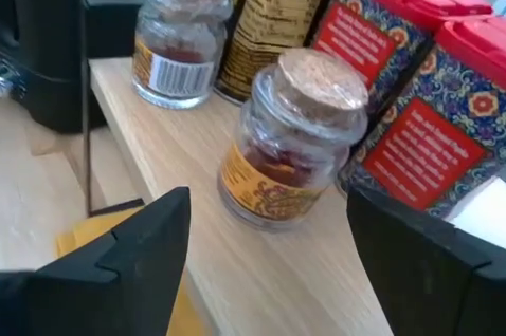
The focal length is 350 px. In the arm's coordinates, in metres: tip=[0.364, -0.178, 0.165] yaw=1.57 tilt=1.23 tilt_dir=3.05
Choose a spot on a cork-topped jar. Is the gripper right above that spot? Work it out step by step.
Cork-topped jar: at (304, 117)
Where the gripper would land: (246, 246)
Gap right in the picture ≈ 0.003 m
Gap up in the picture ≈ 0.011 m
Picture right, in the arm's axes = (cos(yaw), sin(yaw)) = (cos(1.57), sin(1.57)) = (0.001, 1.000)
Picture up, in the arm's axes = (-sin(yaw), cos(yaw)) = (-1.000, 0.001)
Move = gap right * picture right + gap up * picture up = 0.003 * (0.001, 1.000) + 0.011 * (-1.000, 0.001) = (-0.011, 0.003) m
Target = tip + move = (0.364, -0.178) + (-0.011, 0.003) = (0.353, -0.175) m
Length of the move = sqrt((-0.011)^2 + 0.003^2) = 0.011 m
Lined up (within 0.02 m)? 0.011 < 0.02, so yes
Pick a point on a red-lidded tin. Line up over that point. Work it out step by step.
Red-lidded tin: at (485, 101)
Where the gripper would land: (246, 246)
Gap right in the picture ≈ 0.057 m
Gap up in the picture ≈ 0.017 m
Picture right, in the arm's axes = (cos(yaw), sin(yaw)) = (cos(1.57), sin(1.57)) = (0.001, 1.000)
Picture up, in the arm's axes = (-sin(yaw), cos(yaw)) = (-1.000, 0.001)
Move = gap right * picture right + gap up * picture up = 0.057 * (0.001, 1.000) + 0.017 * (-1.000, 0.001) = (-0.017, 0.057) m
Target = tip + move = (0.364, -0.178) + (-0.017, 0.057) = (0.347, -0.121) m
Length of the move = sqrt((-0.017)^2 + 0.057^2) = 0.059 m
Already lined up (within 0.02 m)? 0.059 >= 0.02, so no
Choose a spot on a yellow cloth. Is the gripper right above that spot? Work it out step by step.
Yellow cloth: at (94, 223)
Where the gripper would land: (246, 246)
Gap right in the picture ≈ -0.079 m
Gap up in the picture ≈ 0.088 m
Picture right, in the arm's axes = (cos(yaw), sin(yaw)) = (cos(1.57), sin(1.57)) = (0.001, 1.000)
Picture up, in the arm's axes = (-sin(yaw), cos(yaw)) = (-1.000, 0.001)
Move = gap right * picture right + gap up * picture up = -0.079 * (0.001, 1.000) + 0.088 * (-1.000, 0.001) = (-0.088, -0.079) m
Target = tip + move = (0.364, -0.178) + (-0.088, -0.079) = (0.276, -0.257) m
Length of the move = sqrt((-0.088)^2 + (-0.079)^2) = 0.118 m
Lined up (within 0.02 m)? 0.118 >= 0.02, so no
